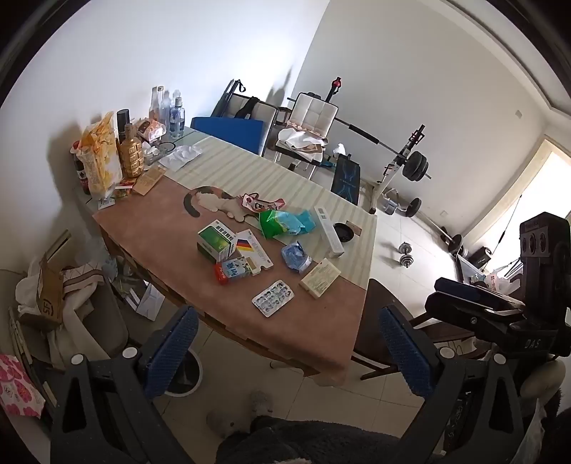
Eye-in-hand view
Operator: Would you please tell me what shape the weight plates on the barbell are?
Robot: Round, like discs
Operator: Please estimate how far the green box at (216,240) lies from the blister pack at (273,297). Report lengths in m. Tell me briefly.
Robot: That's roughly 0.219m.
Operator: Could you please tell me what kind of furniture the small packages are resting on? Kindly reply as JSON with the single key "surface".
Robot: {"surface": "table"}
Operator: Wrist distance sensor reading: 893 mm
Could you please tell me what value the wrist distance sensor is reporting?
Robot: 893 mm
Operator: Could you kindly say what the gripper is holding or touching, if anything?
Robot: Nothing
